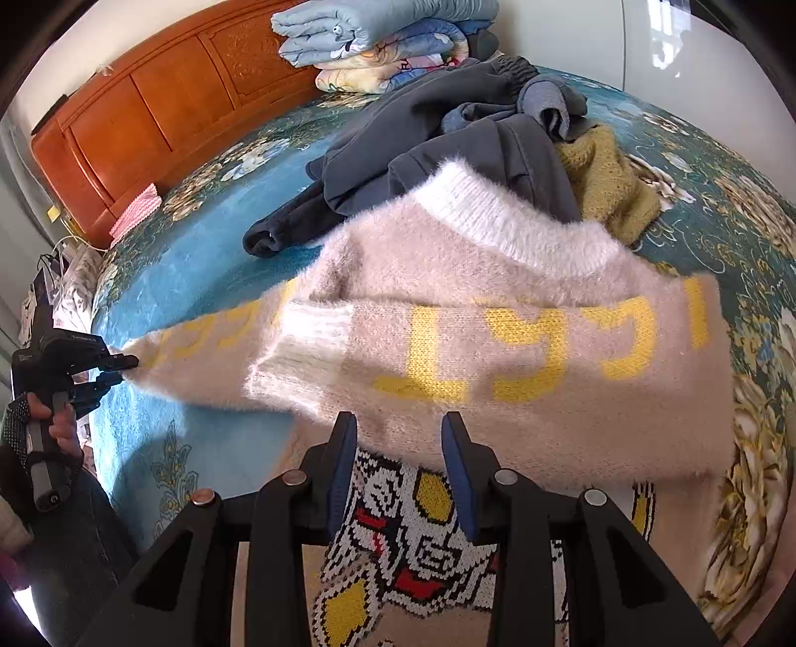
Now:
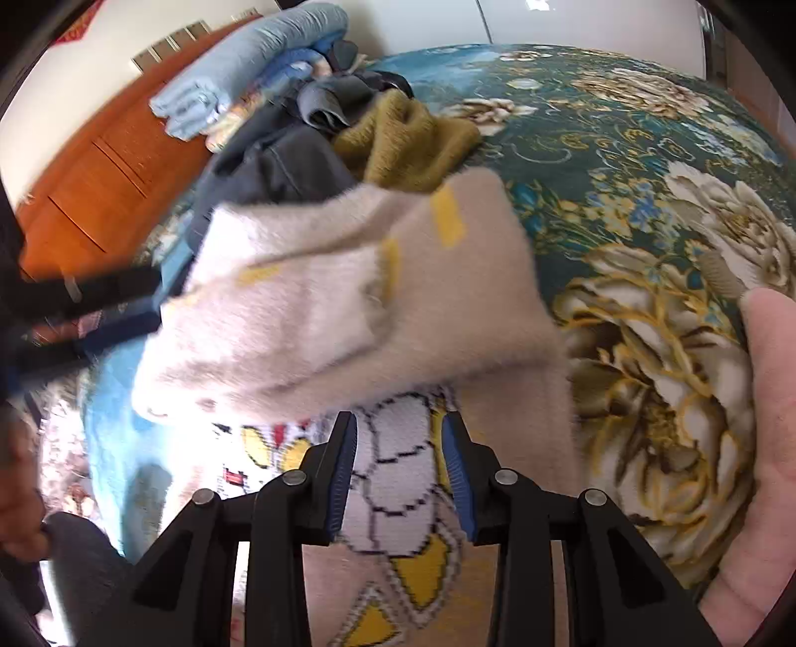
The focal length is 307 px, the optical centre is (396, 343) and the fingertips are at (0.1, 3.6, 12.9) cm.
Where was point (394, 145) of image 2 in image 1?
[617, 190]
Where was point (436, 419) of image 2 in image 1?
[639, 504]
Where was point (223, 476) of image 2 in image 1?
[353, 512]
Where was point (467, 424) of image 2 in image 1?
[655, 513]
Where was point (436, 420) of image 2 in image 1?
[639, 505]
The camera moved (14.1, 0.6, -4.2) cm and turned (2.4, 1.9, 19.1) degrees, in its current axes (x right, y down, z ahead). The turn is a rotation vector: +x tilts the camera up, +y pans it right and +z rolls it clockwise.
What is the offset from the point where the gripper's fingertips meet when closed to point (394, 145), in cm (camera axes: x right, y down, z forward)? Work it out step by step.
Match in image 1: (617, 190)
Lens distortion: too large to triangulate
Depth by eye ≈ 25.4 cm
Right of the camera ≈ -0.3 cm
Down from the camera ≈ -19.3 cm
From the fingertips = (right, down, depth) - fingertips = (-0.3, -19.3, 25.4) - (0.1, 3.6, 12.9) = (-0.4, -22.9, 12.5) cm
Between the fingers? no
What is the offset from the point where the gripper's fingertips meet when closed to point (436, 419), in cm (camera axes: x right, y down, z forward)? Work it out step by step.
Match in image 1: (639, 504)
Lens distortion: too large to triangulate
Depth by eye ≈ 16.2 cm
Right of the camera ≈ 2.1 cm
Down from the camera ≈ 4.2 cm
From the fingertips = (right, down, depth) - fingertips = (2.1, 4.2, 16.2) - (0.1, 3.6, 12.9) = (2.0, 0.6, 3.3) cm
Between the fingers? no
